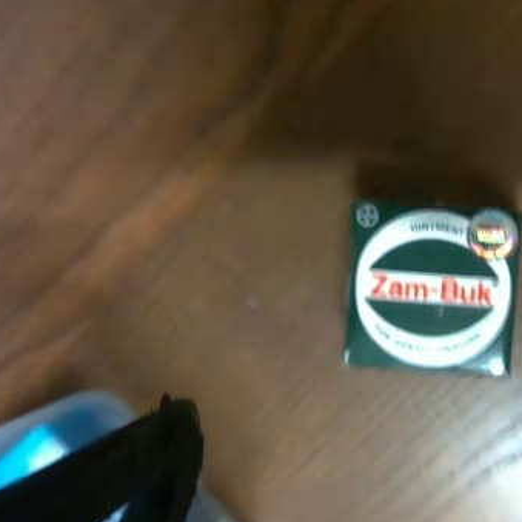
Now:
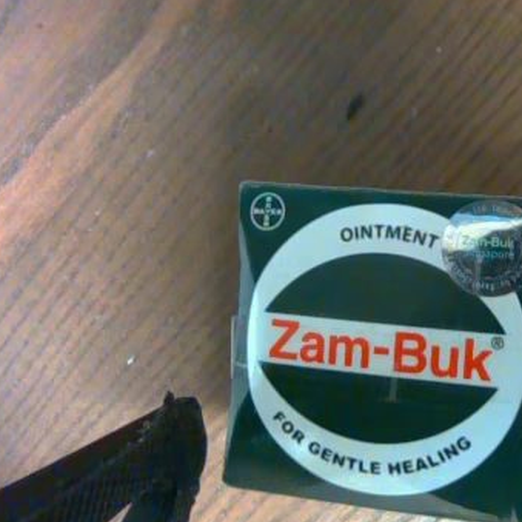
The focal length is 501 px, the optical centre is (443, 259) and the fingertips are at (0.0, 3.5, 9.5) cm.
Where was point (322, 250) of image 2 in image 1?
[400, 236]
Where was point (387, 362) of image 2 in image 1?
[437, 295]
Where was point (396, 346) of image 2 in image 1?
[442, 287]
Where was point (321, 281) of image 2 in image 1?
[399, 253]
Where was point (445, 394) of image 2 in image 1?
[468, 310]
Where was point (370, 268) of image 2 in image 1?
[427, 246]
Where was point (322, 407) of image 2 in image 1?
[401, 319]
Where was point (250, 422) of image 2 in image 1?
[360, 330]
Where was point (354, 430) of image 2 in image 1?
[419, 331]
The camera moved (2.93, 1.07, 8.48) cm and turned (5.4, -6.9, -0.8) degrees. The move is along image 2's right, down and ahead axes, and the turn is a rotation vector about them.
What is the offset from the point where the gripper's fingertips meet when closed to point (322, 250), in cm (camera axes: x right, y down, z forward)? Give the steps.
In image 1: (400, 236)
Lens distortion: small
With the camera's turn undone = (400, 236) rotated by (-5.4, 6.9, 0.8) degrees = (460, 283)
Shift in x = 460 − 322 = 138 px
Pixels from centre = 460 − 443 = 17 px
Depth = (focal length × move right − pixels from centre × move ahead) ÷ shift = (501 × 2.93 − 17 × 8.48) ÷ 138 = (1467.93 − 144.16) ÷ 138 = 1323.77 ÷ 138 = 9.6 cm
Right of the camera = (x − centre x) × depth ÷ focal length = (322 − 443) × 9.6 ÷ 501 = -2.3 cm
Down from the camera = (y − centre y) × depth ÷ focal length = (250 − 259) × 9.6 ÷ 501 = -0.2 cm
From the fingertips = (right, down, depth) − fingertips = (-2.3, -0.2, 9.6) − (0.0, 3.5, 9.5) = (-2.3, -3.7, 0.1) cm
Would closing now pinch that exact spot? no
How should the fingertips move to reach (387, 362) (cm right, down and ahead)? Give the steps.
In image 1: (437, 295)
Lens distortion: small
With the camera's turn undone = (437, 295) rotated by (-5.4, 6.9, 0.8) degrees = (497, 344)
Shift in x = 497 − 387 = 110 px
Pixels from centre = 497 − 443 = 54 px
Depth = (focal length × move right − pixels from centre × move ahead) ÷ shift = (501 × 2.93 − 54 × 8.48) ÷ 110 = (1467.93 − 457.92) ÷ 110 = 1010.01 ÷ 110 = 9.2 cm
Right of the camera = (x − centre x) × depth ÷ focal length = (387 − 443) × 9.2 ÷ 501 = -1.0 cm
Down from the camera = (y − centre y) × depth ÷ focal length = (362 − 259) × 9.2 ÷ 501 = 1.9 cm
From the fingertips = (right, down, depth) − fingertips = (-1.0, 1.9, 9.2) − (0.0, 3.5, 9.5) = (-1.0, -1.6, -0.3) cm
Would closing now pinch that exact spot? maybe
